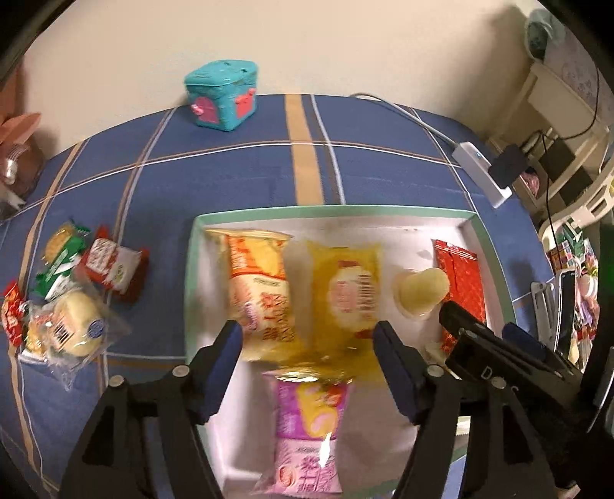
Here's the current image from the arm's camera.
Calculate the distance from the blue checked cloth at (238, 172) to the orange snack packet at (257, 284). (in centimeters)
14.6
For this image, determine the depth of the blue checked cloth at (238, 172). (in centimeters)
23.2
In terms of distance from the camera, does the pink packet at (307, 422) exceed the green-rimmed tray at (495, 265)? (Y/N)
N.
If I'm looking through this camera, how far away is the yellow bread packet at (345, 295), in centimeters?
13.8
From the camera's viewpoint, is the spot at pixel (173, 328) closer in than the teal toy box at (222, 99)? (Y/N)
Y.
